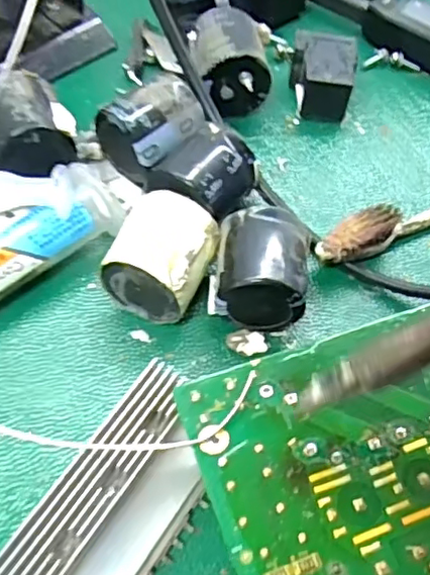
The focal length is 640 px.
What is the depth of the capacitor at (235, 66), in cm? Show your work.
Edges: (208, 9), (259, 106)
Real size ≈ 4.6 cm
Apparent size = sqrt((259 - 208)^2 + (106 - 9)^2) = 110 px
Distance from the camera = focal length * real size / apparent size = 640 * 4.6 / 110 = 26.8 cm
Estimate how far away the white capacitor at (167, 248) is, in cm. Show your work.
Edges: (189, 197), (129, 311)
Real size ≈ 4.3 cm
Apparent size = sqrt((189 - 129)^2 + (311 - 197)^2) = 129 px
Distance from the camera = focal length * real size / apparent size = 640 * 4.3 / 129 = 21.3 cm
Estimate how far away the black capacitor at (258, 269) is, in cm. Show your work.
Edges: (264, 207), (264, 331)
Real size ≈ 4.2 cm
Apparent size = 331 - 207 = 124 px
Distance from the camera = focal length * real size / apparent size = 640 * 4.2 / 124 = 21.7 cm
